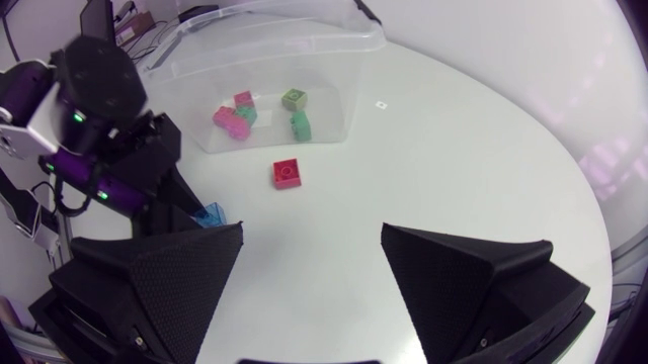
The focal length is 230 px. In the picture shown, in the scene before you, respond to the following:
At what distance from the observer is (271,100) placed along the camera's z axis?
25.8 cm

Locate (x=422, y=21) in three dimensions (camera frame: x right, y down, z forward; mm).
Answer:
(265, -366, 434)

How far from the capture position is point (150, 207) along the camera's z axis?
15.8 centimetres

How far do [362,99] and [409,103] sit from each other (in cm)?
8.6

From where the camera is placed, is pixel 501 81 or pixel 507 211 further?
pixel 501 81

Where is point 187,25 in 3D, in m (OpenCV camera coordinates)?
(-0.208, -0.237, 0.280)

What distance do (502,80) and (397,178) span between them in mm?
424

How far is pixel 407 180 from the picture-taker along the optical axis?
297 mm

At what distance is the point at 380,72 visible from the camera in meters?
0.44

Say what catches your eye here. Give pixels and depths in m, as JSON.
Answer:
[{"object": "container", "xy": [273, 61], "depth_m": 0.204}, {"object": "blue brick", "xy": [211, 214], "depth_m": 0.252}, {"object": "red brick", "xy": [287, 174], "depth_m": 0.291}]

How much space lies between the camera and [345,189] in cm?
29.6

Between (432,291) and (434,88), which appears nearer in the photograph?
(432,291)

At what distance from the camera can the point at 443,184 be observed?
0.945ft

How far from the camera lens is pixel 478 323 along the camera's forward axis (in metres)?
0.04

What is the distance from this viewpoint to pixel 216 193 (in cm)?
30.4

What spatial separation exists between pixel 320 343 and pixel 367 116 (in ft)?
1.09

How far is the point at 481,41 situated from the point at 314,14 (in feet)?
1.30

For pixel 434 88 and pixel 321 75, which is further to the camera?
pixel 434 88
